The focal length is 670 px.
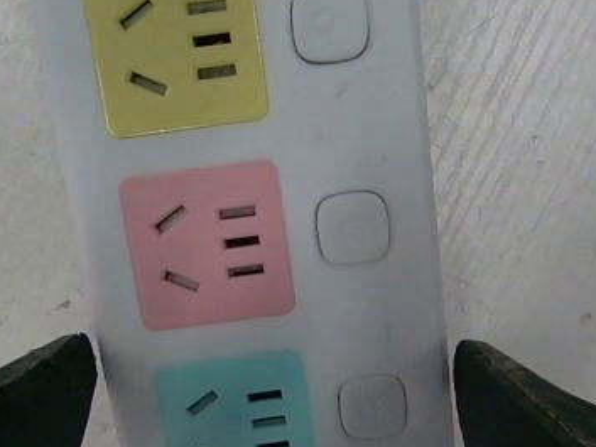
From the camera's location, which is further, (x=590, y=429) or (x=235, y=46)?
(x=235, y=46)

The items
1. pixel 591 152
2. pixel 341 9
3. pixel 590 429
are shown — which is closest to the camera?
pixel 590 429

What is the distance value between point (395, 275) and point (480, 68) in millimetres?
60

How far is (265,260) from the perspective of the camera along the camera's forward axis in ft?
0.466

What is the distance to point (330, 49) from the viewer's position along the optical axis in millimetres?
136

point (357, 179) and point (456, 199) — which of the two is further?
point (456, 199)

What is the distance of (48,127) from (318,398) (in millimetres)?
95

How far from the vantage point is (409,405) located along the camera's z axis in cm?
14.8

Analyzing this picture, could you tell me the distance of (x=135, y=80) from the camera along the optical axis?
0.137m

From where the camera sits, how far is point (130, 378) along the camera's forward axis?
5.74 inches

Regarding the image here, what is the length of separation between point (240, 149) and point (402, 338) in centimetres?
5.4

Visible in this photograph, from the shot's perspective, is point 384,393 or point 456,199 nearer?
point 384,393

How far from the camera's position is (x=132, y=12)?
0.443ft

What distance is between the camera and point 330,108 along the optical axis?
0.138 metres

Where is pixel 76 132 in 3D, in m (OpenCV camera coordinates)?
(-0.046, -0.019, 0.138)

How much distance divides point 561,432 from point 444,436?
63mm

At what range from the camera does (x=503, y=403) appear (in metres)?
0.110

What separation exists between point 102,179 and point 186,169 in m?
0.018

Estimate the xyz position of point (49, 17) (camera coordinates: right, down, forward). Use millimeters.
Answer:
(-50, -41, 135)

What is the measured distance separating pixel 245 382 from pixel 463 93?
3.49 inches

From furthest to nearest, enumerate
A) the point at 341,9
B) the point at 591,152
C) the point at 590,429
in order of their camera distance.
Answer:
the point at 591,152
the point at 341,9
the point at 590,429

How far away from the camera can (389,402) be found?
0.484 ft

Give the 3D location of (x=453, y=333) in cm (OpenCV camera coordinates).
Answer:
(4.2, 3.0, 17.7)
